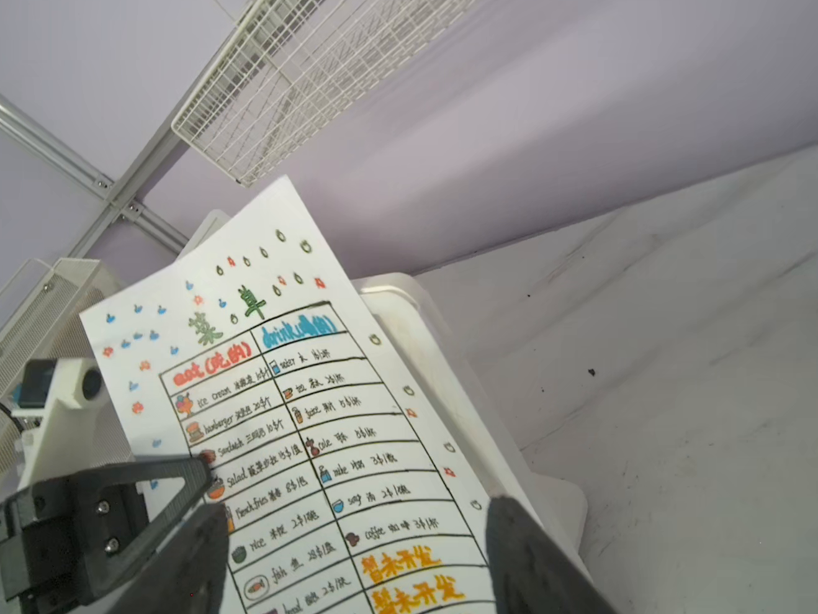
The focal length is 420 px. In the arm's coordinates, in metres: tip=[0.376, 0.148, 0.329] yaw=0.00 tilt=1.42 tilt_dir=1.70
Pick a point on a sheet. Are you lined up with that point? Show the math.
Sheet: at (311, 406)
Spot straight below the gripper: below the image
Error right in the image ≈ -0.086 m
Error up in the image ≈ 0.107 m
Image right, in the arm's axes = (cos(yaw), sin(yaw)) = (cos(0.00), sin(0.00)) = (1.000, 0.000)
Image up, in the arm's axes = (-sin(yaw), cos(yaw)) = (0.000, 1.000)
Move = error right * image right + error up * image up = -0.086 * (1.000, 0.000) + 0.107 * (0.000, 1.000) = (-0.086, 0.107) m
Target = tip + move = (0.376, 0.148) + (-0.086, 0.107) = (0.290, 0.255) m
Distance to move = sqrt((-0.086)^2 + 0.107^2) = 0.137 m
Lined up (within 0.02 m)? 0.137 >= 0.02, so no
